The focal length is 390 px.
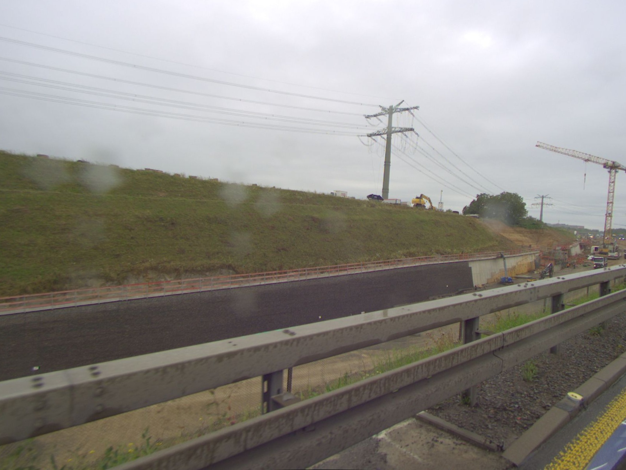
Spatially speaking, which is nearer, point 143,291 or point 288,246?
point 143,291

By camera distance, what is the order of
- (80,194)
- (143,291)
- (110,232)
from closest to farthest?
(143,291) → (110,232) → (80,194)

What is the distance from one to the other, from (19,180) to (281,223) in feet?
113

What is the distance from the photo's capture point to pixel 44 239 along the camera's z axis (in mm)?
41105

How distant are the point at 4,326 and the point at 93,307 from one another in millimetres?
6260

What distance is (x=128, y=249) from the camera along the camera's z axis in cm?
4419

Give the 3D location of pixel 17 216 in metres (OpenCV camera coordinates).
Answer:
(-31.80, -1.98, 42.65)

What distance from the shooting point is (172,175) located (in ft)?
211

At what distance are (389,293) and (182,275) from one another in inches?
1235

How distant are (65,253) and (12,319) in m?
9.47

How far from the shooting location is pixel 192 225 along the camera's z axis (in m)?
52.3

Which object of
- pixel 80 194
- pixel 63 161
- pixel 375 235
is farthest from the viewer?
pixel 375 235

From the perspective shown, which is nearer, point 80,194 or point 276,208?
point 80,194

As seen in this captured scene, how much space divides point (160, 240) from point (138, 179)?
55.5 feet

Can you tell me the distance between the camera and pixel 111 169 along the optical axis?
193 feet

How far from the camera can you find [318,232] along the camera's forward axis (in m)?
63.7

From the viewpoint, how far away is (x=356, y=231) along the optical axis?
227 feet

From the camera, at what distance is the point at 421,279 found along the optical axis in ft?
217

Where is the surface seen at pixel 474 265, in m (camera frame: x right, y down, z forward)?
(33.41, 6.10, 79.23)

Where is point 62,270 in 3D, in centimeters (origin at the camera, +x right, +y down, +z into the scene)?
(-2451, 331, 3875)

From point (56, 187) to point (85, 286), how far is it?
778 inches

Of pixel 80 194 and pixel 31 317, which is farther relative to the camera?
pixel 80 194

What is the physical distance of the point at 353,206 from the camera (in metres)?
78.4
